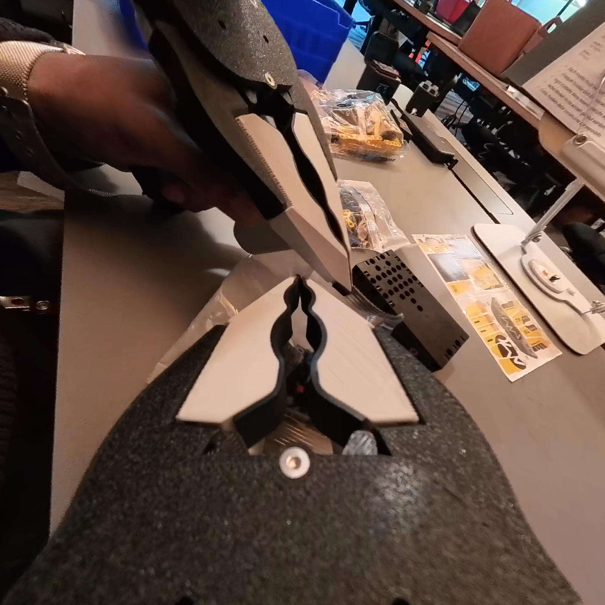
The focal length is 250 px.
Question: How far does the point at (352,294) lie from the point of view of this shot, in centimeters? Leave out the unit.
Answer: 21

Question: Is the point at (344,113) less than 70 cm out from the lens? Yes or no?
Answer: Yes

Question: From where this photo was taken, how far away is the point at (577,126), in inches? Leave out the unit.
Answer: 11

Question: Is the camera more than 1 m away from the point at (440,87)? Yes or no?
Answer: Yes

